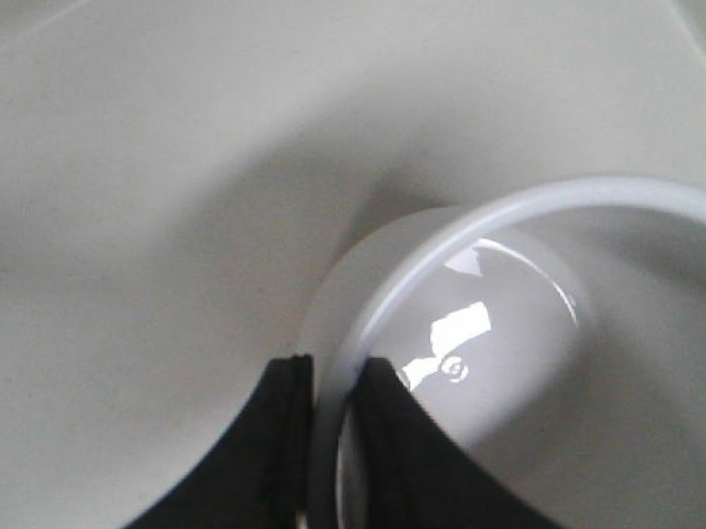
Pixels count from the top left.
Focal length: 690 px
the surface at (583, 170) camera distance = 21.7cm
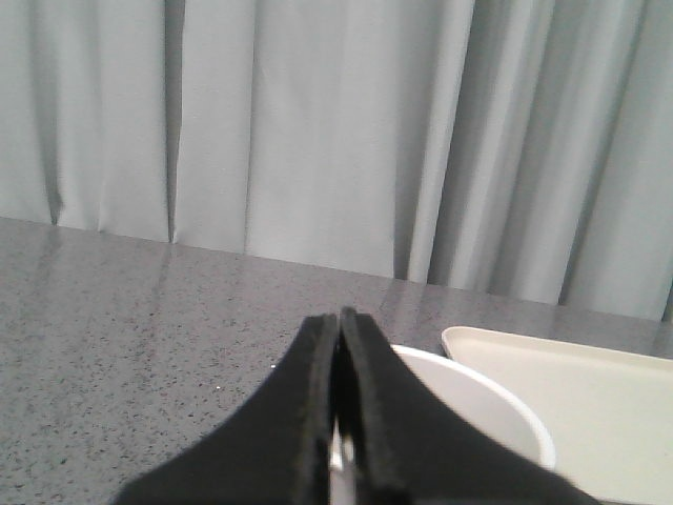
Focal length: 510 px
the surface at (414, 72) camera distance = 62.1cm
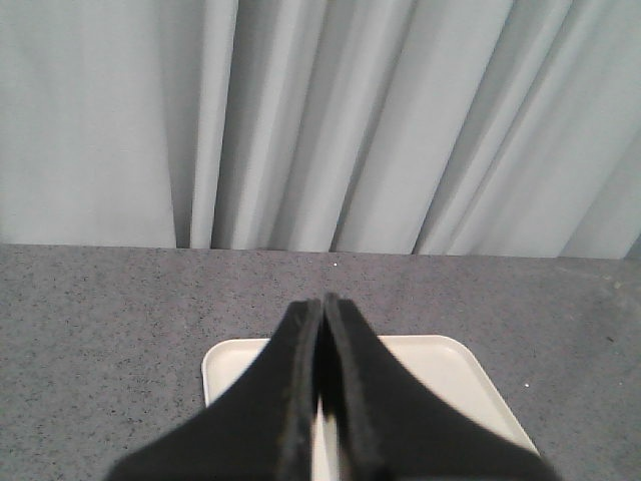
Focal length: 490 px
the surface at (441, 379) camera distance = 53.5cm
